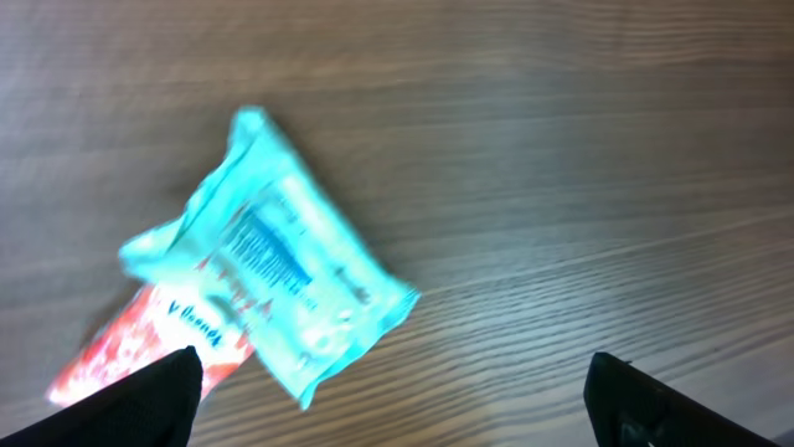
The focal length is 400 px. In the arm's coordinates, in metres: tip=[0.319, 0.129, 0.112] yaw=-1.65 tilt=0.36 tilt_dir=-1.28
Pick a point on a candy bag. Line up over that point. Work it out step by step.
Candy bag: pixel (261, 246)
Where the gripper would land: (321, 237)
Gap right in the picture ≈ -0.027 m
Gap up in the picture ≈ 0.000 m
Picture right, in the arm's axes = (cos(yaw), sin(yaw)) = (cos(-1.65), sin(-1.65)) = (-0.079, -0.997)
Picture up, in the arm's axes = (-sin(yaw), cos(yaw)) = (0.997, -0.079)
Move = gap right × picture right + gap up × picture up = -0.027 × (-0.079, -0.997) + 0.000 × (0.997, -0.079) = (0.002, 0.027) m
Target = tip + move = (0.319, 0.129) + (0.002, 0.027) = (0.321, 0.156) m
Length of the move = √(0.002² + 0.027²) = 0.027 m
Lined up to begin with (within 0.02 m)? 0.027 ≥ 0.02, so no
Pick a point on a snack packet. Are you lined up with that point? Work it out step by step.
Snack packet: pixel (169, 320)
Where the gripper would land: (321, 237)
Gap right in the picture ≈ -0.067 m
Gap up in the picture ≈ -0.028 m
Picture right, in the arm's axes = (cos(yaw), sin(yaw)) = (cos(-1.65), sin(-1.65)) = (-0.079, -0.997)
Picture up, in the arm's axes = (-sin(yaw), cos(yaw)) = (0.997, -0.079)
Move = gap right × picture right + gap up × picture up = -0.067 × (-0.079, -0.997) + (-0.028) × (0.997, -0.079) = (-0.023, 0.069) m
Target = tip + move = (0.319, 0.129) + (-0.023, 0.069) = (0.296, 0.198) m
Length of the move = √((-0.023)² + 0.069²) = 0.073 m
Lined up (within 0.02 m)? 0.073 ≥ 0.02, so no
